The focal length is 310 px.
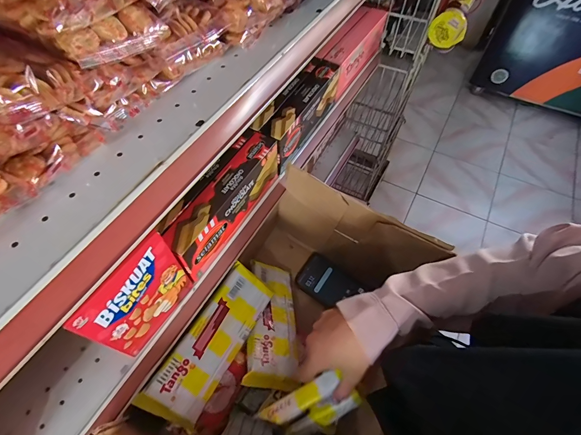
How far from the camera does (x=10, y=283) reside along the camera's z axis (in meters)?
0.200

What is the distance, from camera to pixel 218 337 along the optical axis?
1.466 feet

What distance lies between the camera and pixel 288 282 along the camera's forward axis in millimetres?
598

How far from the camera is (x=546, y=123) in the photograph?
68.79 inches

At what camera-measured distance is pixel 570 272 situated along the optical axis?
0.954 feet

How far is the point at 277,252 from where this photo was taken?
0.646 metres

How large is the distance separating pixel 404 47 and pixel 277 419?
2.742ft

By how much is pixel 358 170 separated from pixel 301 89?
906 millimetres

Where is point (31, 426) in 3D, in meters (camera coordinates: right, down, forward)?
(-0.275, 0.223, 0.320)

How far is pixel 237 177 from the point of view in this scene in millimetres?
405

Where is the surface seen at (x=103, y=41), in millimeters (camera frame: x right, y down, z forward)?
(-130, -122, 217)

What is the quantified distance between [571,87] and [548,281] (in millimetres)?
2062

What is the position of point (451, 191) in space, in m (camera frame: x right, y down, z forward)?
(0.749, -0.119, 1.481)

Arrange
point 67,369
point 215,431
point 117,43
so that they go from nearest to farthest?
point 117,43, point 67,369, point 215,431

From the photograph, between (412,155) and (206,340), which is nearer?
(206,340)

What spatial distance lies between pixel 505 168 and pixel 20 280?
1.832 metres

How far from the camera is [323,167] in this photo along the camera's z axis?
2.803 ft

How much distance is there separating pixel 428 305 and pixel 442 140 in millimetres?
1522

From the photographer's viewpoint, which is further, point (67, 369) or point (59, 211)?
point (67, 369)

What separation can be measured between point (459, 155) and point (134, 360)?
1630 millimetres

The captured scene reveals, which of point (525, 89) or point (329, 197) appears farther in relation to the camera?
point (525, 89)

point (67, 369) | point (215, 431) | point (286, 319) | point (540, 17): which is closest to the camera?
point (67, 369)

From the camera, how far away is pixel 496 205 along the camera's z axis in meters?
1.477
